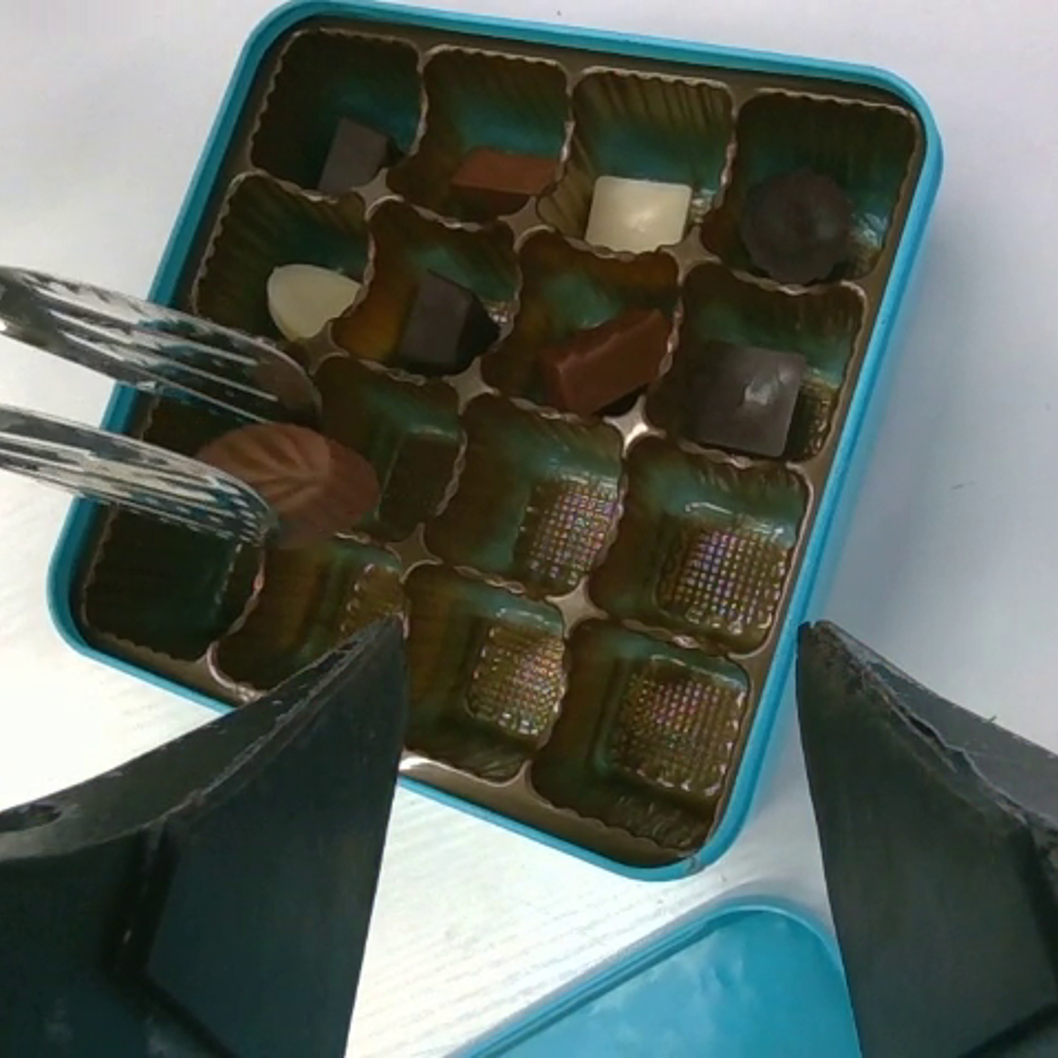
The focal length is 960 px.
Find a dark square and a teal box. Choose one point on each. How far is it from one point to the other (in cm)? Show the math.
Dark square: pixel (746, 380), depth ≈ 23.6 cm
Teal box: pixel (655, 560), depth ≈ 25.3 cm
Gap in the image plane ≈ 5.0 cm
Depth gap = 25.3 - 23.6 = 1.7 cm
Distance = √(gap in the image plane² + depth gap²) = √(5.0² + 1.7²) = 5.3 cm
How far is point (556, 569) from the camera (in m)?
0.255
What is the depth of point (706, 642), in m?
0.245
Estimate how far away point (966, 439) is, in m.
0.247
